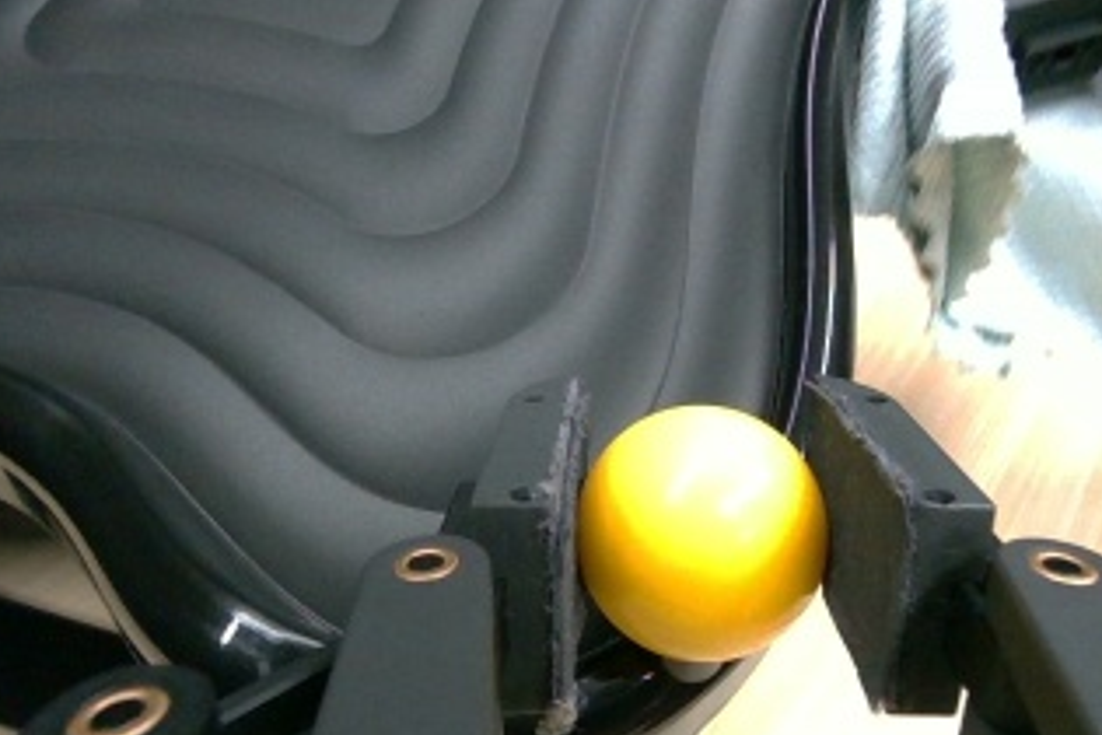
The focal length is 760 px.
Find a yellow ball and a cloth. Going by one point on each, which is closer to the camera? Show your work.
Yellow ball: pixel (697, 505), depth ~ 8.4 cm
Cloth: pixel (1079, 250), depth ~ 18.5 cm
Comparison: 8.4 < 18.5
Answer: yellow ball
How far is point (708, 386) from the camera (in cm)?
14.0
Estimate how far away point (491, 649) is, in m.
0.06
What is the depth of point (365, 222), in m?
0.15
